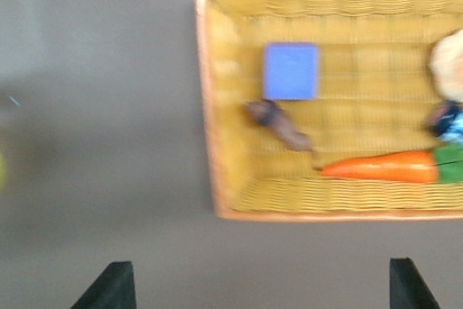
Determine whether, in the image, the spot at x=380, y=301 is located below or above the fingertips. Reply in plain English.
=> The spot at x=380, y=301 appears below the fingertips in the image.
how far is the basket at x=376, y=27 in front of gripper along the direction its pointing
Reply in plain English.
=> The fingertips would come level with the basket at x=376, y=27 after a forward move of 40.7 cm.
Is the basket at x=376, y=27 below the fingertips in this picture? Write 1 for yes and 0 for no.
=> 0.
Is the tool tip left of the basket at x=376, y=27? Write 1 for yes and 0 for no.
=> 1
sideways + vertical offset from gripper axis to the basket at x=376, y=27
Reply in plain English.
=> To line the gripper up with the basket at x=376, y=27 in its own frame, it should move 12.1 cm to the right and 11.5 cm up.
